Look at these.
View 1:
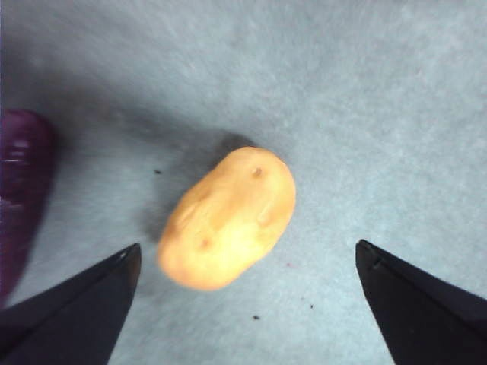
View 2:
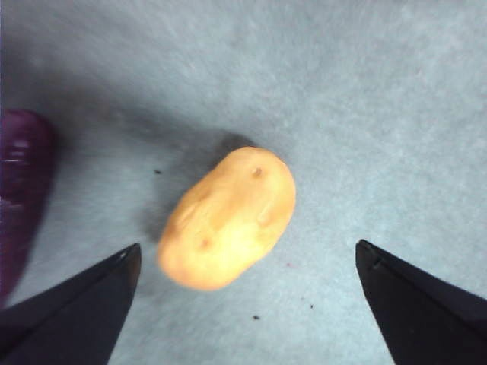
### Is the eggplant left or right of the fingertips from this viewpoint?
left

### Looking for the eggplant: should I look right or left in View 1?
left

